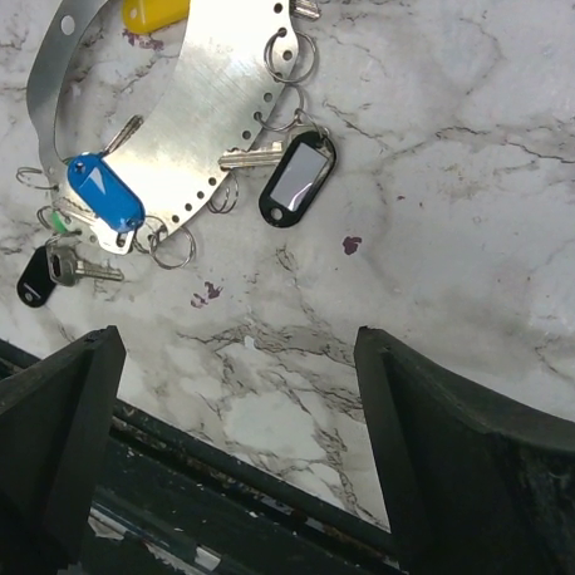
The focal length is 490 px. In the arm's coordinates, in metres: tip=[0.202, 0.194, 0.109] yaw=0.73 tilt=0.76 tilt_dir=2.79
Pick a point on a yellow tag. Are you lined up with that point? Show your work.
Yellow tag: at (155, 4)
Spot straight below the gripper: (326, 278)
Offset right in the image: about -0.082 m
Offset up in the image: about 0.129 m
Image right, in the arm's axes = (cos(yaw), sin(yaw)) = (cos(0.73), sin(0.73)) = (0.745, 0.667)
Image up, in the arm's axes = (-sin(yaw), cos(yaw)) = (-0.667, 0.745)
Move = offset right * image right + offset up * image up = -0.082 * (0.745, 0.667) + 0.129 * (-0.667, 0.745) = (-0.147, 0.041) m
New position = tip + move = (0.202, 0.194) + (-0.147, 0.041) = (0.055, 0.235) m
Length of the move = sqrt((-0.147)^2 + 0.041^2) = 0.153 m
Lined up (within 0.02 m)? 0.153 >= 0.02, so no
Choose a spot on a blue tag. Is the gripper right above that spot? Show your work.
Blue tag: at (98, 186)
Spot straight below the gripper: (326, 278)
Offset right in the image: about -0.119 m
Offset up in the image: about 0.044 m
Image right, in the arm's axes = (cos(yaw), sin(yaw)) = (cos(0.73), sin(0.73)) = (0.745, 0.667)
Image up, in the arm's axes = (-sin(yaw), cos(yaw)) = (-0.667, 0.745)
Move = offset right * image right + offset up * image up = -0.119 * (0.745, 0.667) + 0.044 * (-0.667, 0.745) = (-0.118, -0.047) m
New position = tip + move = (0.202, 0.194) + (-0.118, -0.047) = (0.084, 0.147) m
Length of the move = sqrt((-0.118)^2 + (-0.047)^2) = 0.127 m
Lined up (within 0.02 m)? 0.127 >= 0.02, so no
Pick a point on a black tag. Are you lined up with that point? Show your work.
Black tag: at (34, 286)
Spot straight below the gripper: (326, 278)
Offset right in the image: about -0.188 m
Offset up in the image: about -0.018 m
Image right, in the arm's axes = (cos(yaw), sin(yaw)) = (cos(0.73), sin(0.73)) = (0.745, 0.667)
Image up, in the arm's axes = (-sin(yaw), cos(yaw)) = (-0.667, 0.745)
Move = offset right * image right + offset up * image up = -0.188 * (0.745, 0.667) + (-0.018) * (-0.667, 0.745) = (-0.128, -0.139) m
New position = tip + move = (0.202, 0.194) + (-0.128, -0.139) = (0.074, 0.055) m
Length of the move = sqrt((-0.128)^2 + (-0.139)^2) = 0.189 m
Lined up (within 0.02 m)? 0.189 >= 0.02, so no
